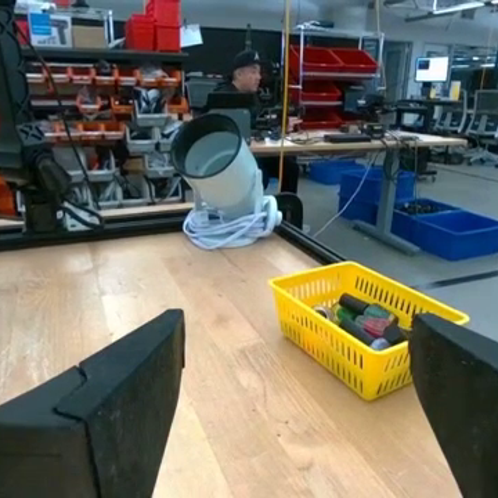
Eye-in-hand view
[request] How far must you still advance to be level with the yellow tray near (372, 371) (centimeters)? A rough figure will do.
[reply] 19cm
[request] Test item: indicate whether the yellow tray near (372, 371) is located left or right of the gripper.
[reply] right
